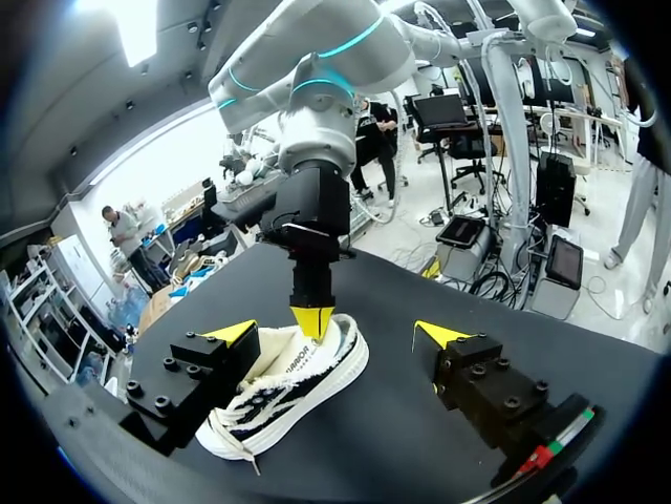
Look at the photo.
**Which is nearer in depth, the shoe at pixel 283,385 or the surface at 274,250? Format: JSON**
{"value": "shoe at pixel 283,385"}

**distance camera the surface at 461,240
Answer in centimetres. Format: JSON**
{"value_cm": 93.0}

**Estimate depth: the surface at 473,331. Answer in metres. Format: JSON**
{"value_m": 0.215}

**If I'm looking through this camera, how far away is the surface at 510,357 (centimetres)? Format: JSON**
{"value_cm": 16.5}

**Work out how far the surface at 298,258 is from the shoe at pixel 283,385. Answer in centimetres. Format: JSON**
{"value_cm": 12.6}

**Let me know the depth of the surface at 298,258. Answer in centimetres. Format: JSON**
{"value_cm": 22.5}

